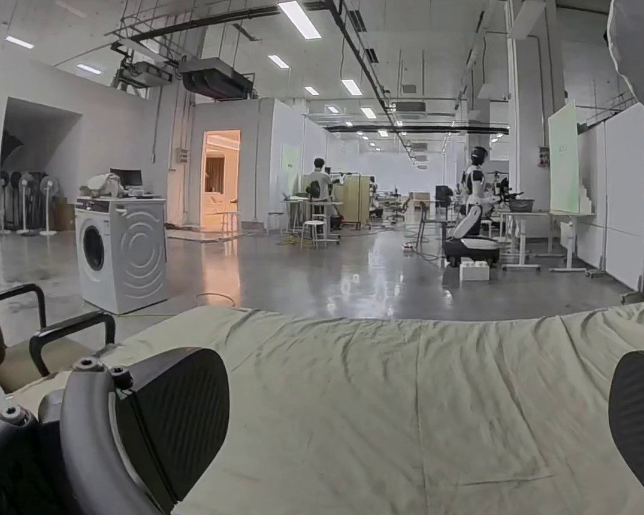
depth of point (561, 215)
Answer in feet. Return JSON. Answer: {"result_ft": 10.9}
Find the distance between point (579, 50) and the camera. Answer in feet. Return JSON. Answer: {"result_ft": 15.7}
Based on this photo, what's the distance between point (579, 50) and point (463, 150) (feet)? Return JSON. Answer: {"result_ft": 11.8}
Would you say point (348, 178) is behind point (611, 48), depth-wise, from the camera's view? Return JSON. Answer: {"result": true}
